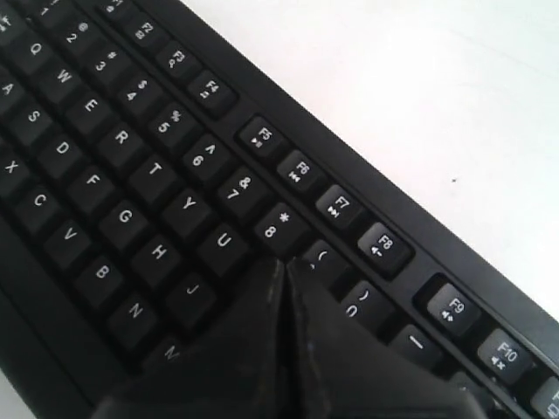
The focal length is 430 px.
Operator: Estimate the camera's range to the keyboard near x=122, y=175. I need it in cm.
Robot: 16.2
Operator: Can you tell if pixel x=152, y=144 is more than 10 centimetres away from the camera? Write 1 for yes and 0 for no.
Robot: 1
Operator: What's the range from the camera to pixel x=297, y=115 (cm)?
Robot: 16.1
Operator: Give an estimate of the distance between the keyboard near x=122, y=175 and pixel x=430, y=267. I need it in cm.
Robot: 11.5
